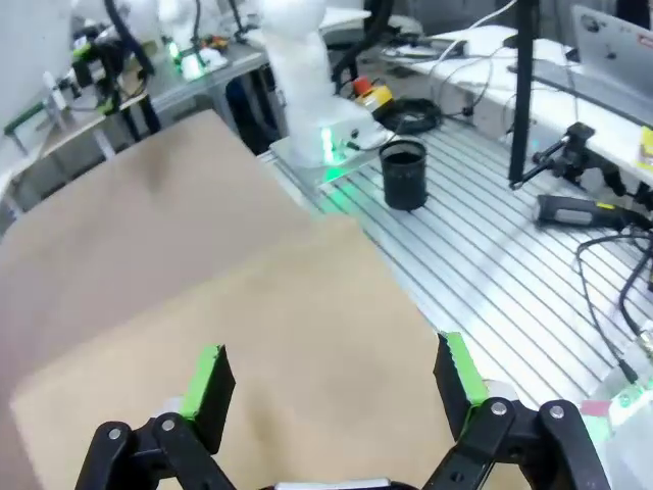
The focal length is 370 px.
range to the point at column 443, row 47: 89.7 cm.
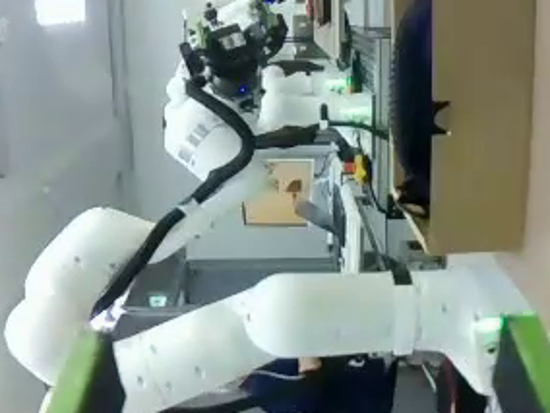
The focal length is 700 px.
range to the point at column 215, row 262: 524.7 cm.
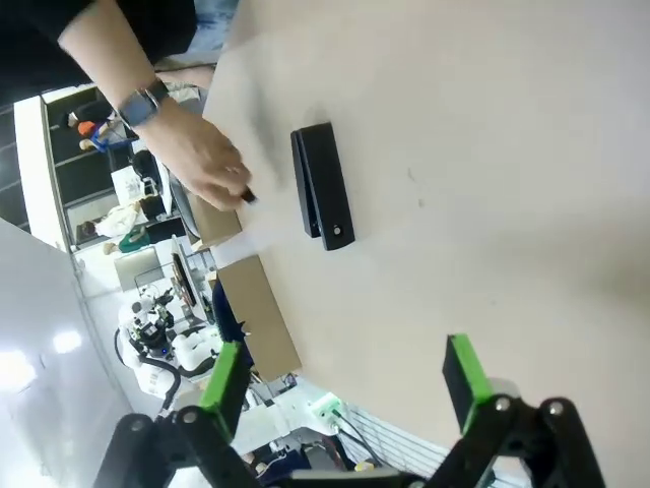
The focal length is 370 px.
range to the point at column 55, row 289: 404.0 cm.
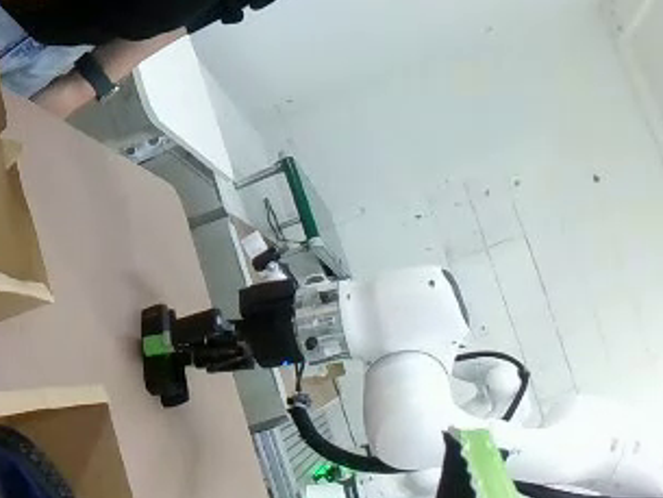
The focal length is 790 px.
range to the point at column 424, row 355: 81.5 cm.
